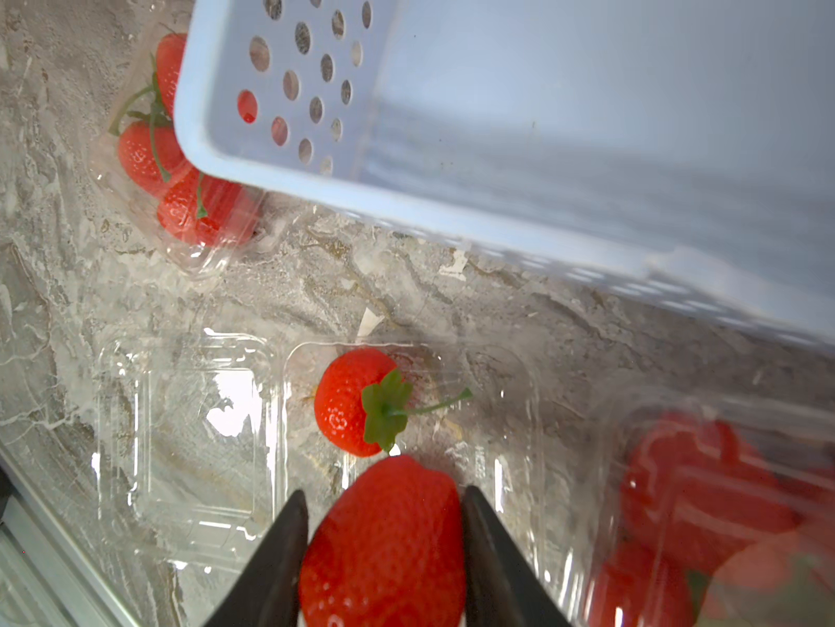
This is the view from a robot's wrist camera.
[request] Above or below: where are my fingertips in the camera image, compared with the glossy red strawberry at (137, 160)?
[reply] below
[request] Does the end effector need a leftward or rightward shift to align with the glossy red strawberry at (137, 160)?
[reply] left
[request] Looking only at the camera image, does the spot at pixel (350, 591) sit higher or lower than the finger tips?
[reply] lower
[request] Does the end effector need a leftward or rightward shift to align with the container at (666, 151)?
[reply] right
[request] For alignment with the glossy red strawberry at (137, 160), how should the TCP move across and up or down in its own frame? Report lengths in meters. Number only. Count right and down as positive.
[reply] -0.12, -0.07
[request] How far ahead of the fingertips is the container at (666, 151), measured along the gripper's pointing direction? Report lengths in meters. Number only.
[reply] 0.08
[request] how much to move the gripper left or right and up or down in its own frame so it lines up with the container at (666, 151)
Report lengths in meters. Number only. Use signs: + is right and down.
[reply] 0.10, -0.08
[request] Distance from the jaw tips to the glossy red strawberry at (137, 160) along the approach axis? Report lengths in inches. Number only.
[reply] 5
